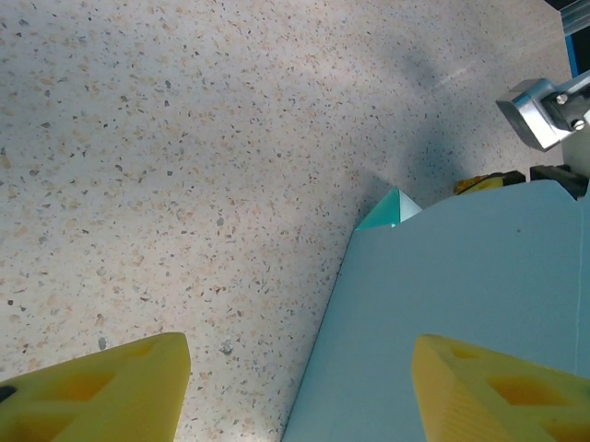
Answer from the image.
In this image, the depth of the spot at pixel (117, 323) is roughly 17.3 cm.
The spot at pixel (445, 189) and the spot at pixel (117, 323) sit about 29.8 cm from each other.
The spot at pixel (194, 183) has a depth from the camera of 20.5 cm.
Looking at the spot at pixel (300, 47) and the spot at pixel (143, 87), the one further back is the spot at pixel (300, 47).
The vector from the spot at pixel (450, 304) to the spot at pixel (366, 41) has a length of 24.2 cm.
Along the camera's viewing axis, the spot at pixel (450, 304) is 16.1 cm out.
